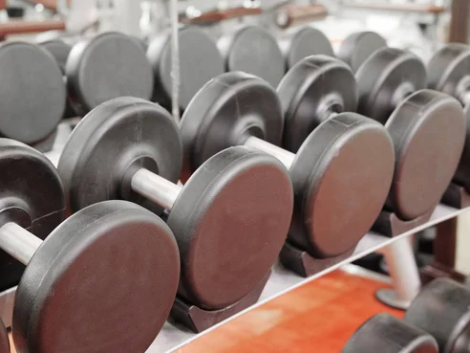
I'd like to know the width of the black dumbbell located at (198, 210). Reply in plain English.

I'd estimate 0.190 metres.

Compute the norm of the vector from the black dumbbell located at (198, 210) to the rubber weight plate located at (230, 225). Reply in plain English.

Looks like 0.050 metres.

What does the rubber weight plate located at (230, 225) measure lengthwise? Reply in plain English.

0.195 metres end to end.

